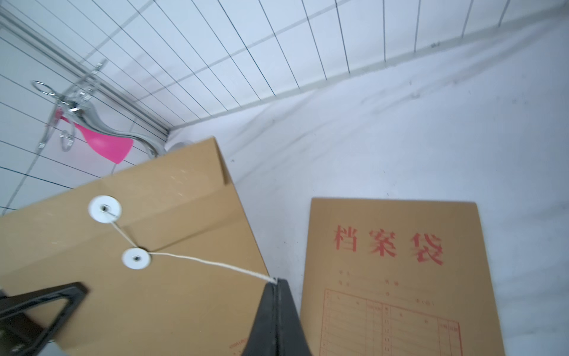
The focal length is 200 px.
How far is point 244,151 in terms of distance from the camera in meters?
0.547

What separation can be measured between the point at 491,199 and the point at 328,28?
0.390m

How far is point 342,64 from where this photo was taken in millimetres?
466

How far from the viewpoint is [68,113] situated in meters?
0.453

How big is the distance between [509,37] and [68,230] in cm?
67.8

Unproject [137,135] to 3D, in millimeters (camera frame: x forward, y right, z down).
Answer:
(563, -396, -112)

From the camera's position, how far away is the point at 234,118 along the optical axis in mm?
628

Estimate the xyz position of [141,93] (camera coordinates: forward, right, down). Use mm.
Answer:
(678, -463, -268)

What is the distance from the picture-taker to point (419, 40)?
0.395m

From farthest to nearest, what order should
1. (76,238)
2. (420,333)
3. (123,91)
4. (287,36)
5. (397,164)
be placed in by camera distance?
1. (123,91)
2. (287,36)
3. (397,164)
4. (420,333)
5. (76,238)

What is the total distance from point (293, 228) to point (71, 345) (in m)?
0.322

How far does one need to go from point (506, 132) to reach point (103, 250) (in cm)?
54.0

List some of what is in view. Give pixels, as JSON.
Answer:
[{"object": "string", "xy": [237, 269]}]

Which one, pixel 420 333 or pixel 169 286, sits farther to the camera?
pixel 420 333

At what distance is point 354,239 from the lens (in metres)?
0.333

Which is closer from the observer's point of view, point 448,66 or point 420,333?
point 420,333

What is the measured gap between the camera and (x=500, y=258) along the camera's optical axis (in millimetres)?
249

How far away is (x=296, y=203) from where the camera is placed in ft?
1.348
